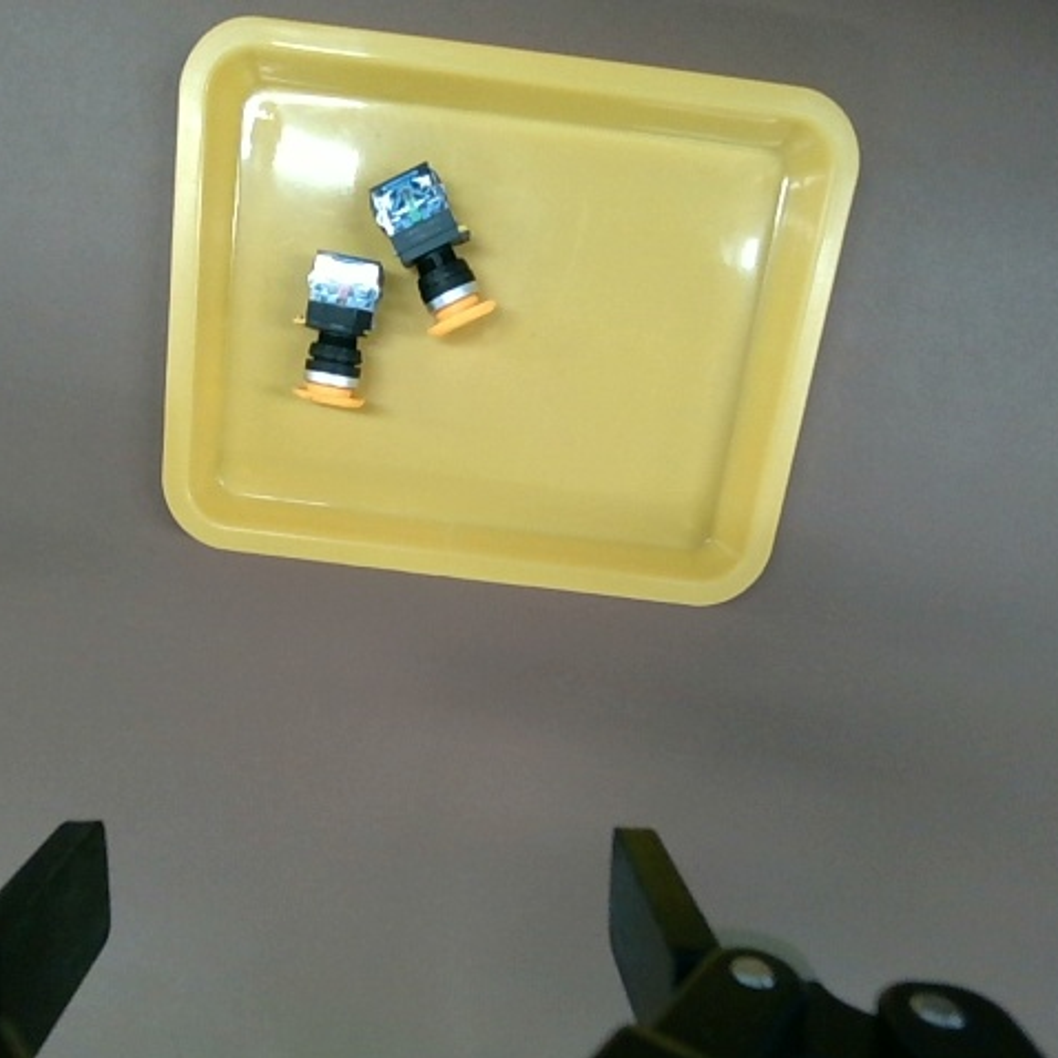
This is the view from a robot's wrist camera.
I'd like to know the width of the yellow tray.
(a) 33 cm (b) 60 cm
(a) 33 cm
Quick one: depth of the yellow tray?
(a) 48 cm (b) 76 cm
(a) 48 cm
